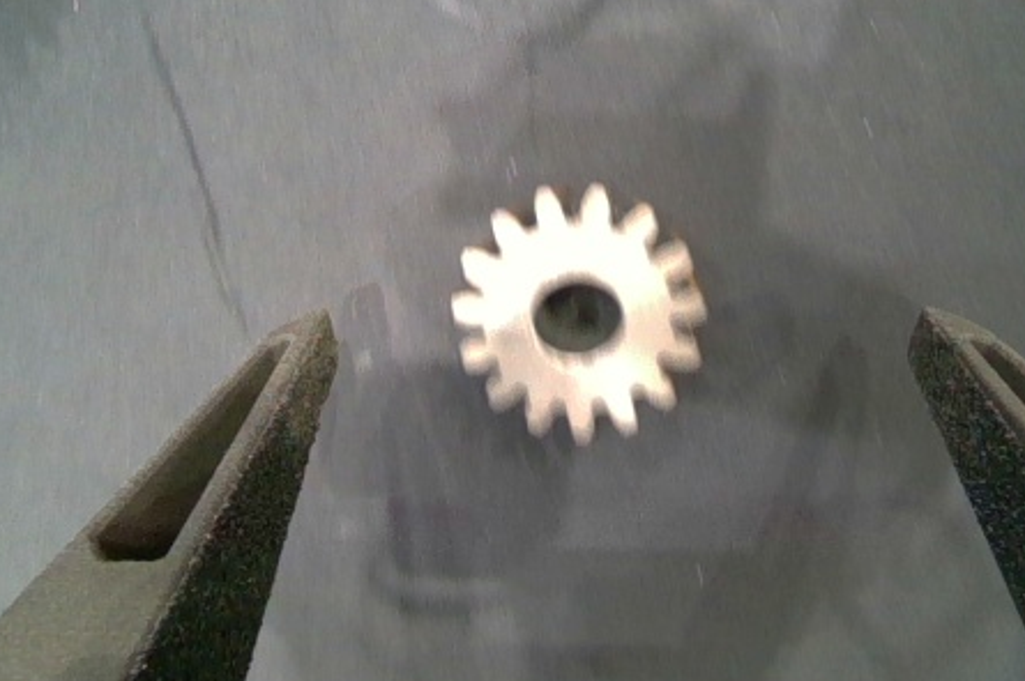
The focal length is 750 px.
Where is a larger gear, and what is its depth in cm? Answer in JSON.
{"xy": [581, 311], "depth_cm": 13.5}
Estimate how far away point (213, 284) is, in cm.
15.4
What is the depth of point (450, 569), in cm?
17.1
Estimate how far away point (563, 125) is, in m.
0.139
